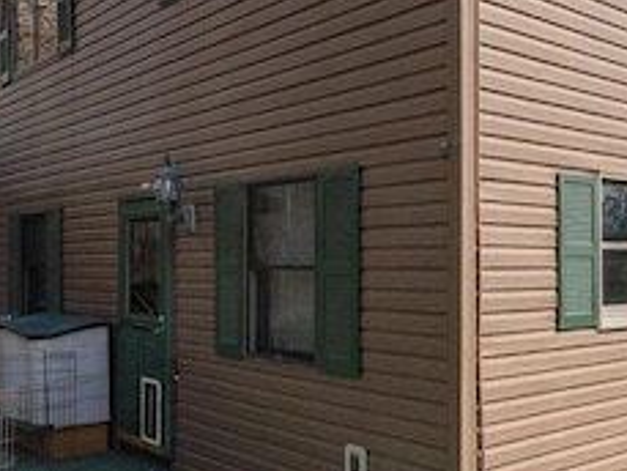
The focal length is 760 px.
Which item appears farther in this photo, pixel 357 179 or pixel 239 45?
pixel 239 45

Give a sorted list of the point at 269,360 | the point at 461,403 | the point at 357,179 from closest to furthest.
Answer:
the point at 461,403, the point at 357,179, the point at 269,360

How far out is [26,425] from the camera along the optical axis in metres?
7.59

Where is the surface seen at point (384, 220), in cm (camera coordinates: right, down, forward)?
(45, -8, 448)

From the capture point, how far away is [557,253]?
14.2ft

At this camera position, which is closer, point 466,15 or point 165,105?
point 466,15

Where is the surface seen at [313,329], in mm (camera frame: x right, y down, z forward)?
(39, 641, 5202)

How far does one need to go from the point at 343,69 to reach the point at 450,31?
983mm

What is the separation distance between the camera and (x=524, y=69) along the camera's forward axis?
423 centimetres

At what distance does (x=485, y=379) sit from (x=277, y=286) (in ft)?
6.87

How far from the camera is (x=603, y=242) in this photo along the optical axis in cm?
471

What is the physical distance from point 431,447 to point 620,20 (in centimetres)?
300

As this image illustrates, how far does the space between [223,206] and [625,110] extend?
119 inches

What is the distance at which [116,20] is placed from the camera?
796 centimetres

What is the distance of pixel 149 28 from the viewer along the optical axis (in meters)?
7.35

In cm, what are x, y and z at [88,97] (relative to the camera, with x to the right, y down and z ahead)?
(-219, -140, 847)

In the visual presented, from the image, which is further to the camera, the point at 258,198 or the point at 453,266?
the point at 258,198

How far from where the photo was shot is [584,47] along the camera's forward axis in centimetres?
456

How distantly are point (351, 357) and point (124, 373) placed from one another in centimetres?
357

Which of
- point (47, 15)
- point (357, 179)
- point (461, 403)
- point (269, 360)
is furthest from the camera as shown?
point (47, 15)

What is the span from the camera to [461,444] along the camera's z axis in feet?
12.7

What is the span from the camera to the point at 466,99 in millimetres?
3938

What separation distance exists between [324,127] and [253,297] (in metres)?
1.52
